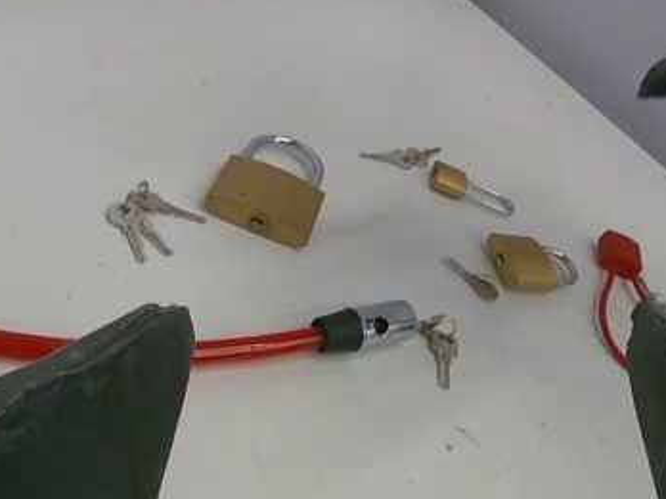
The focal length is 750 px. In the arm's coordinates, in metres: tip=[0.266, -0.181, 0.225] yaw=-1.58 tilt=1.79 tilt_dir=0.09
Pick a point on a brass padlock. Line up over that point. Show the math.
Brass padlock: pixel (257, 195)
Where the gripper would land: below the picture
Error right in the picture ≈ -0.024 m
Error up in the picture ≈ 0.271 m
Picture right, in the arm's axes = (cos(yaw), sin(yaw)) = (cos(-1.58), sin(-1.58)) = (-0.009, -1.000)
Picture up, in the arm's axes = (-sin(yaw), cos(yaw)) = (1.000, -0.009)
Move = error right · picture right + error up · picture up = -0.024 · (-0.009, -1.000) + 0.271 · (1.000, -0.009) = (0.271, 0.022) m
New position = tip + move = (0.266, -0.181) + (0.271, 0.022) = (0.537, -0.159) m
Distance to move = √(0.271² + 0.022²) = 0.272 m
Already lined up (within 0.02 m)? 0.272 ≥ 0.02, so no
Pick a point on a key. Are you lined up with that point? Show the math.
Key: pixel (477, 282)
Where the gripper would land: below the picture
Error right in the picture ≈ 0.135 m
Error up in the picture ≈ 0.286 m
Picture right, in the arm's axes = (cos(yaw), sin(yaw)) = (cos(-1.58), sin(-1.58)) = (-0.009, -1.000)
Picture up, in the arm's axes = (-sin(yaw), cos(yaw)) = (1.000, -0.009)
Move = error right · picture right + error up · picture up = 0.135 · (-0.009, -1.000) + 0.286 · (1.000, -0.009) = (0.285, -0.138) m
New position = tip + move = (0.266, -0.181) + (0.285, -0.138) = (0.551, -0.319) m
Distance to move = √(0.285² + (-0.138)²) = 0.317 m
Lined up (within 0.02 m)? 0.317 ≥ 0.02, so no
